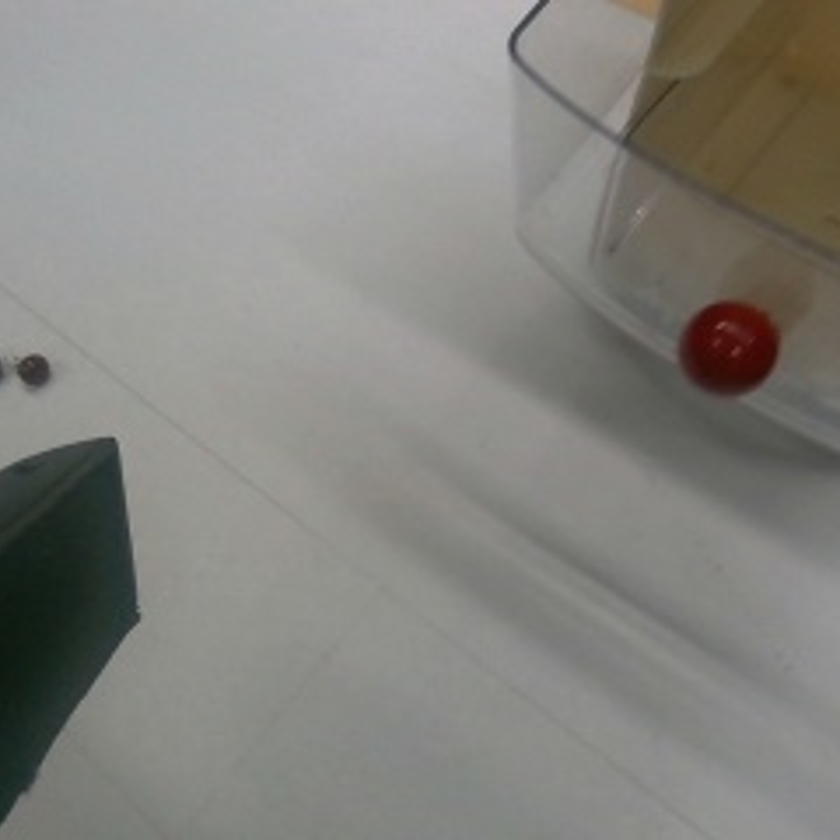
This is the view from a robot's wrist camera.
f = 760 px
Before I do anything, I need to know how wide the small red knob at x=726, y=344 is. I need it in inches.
I'd estimate 0.7 inches.
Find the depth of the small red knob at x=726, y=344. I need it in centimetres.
That's 13.4 centimetres.
